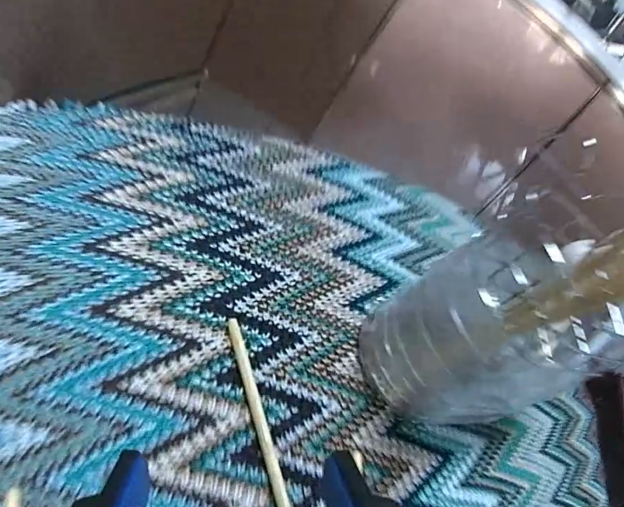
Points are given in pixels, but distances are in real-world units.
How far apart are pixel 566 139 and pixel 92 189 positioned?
0.956 m

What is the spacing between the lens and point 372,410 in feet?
0.752

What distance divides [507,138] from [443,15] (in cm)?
30.8

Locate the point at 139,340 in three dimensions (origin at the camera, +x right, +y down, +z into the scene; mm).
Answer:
(-80, 39, 187)

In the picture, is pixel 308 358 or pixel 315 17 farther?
pixel 315 17

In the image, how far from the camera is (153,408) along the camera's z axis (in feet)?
0.558

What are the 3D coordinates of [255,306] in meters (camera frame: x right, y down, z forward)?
(-0.031, 0.029, 0.232)

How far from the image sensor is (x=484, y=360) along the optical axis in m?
0.184

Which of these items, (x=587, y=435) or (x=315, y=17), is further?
(x=315, y=17)

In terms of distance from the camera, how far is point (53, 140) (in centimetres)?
23.8

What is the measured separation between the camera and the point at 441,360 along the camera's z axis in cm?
19.9

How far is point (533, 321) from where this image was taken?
0.166 m

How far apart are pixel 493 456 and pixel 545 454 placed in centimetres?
7.8

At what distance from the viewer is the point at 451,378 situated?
0.200 metres

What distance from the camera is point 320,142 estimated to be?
3.740 ft

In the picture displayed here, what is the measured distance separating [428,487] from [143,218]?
0.226 meters

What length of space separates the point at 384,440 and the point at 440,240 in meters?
0.206

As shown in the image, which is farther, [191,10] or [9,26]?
[191,10]

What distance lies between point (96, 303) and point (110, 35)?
0.846 feet

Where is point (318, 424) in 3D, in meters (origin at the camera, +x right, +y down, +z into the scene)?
(0.005, 0.086, 0.206)

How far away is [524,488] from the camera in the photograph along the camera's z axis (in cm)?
25.7

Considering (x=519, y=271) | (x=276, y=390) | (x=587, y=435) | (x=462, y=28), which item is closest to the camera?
(x=519, y=271)

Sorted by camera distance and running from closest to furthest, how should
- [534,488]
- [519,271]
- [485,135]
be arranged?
[519,271], [534,488], [485,135]
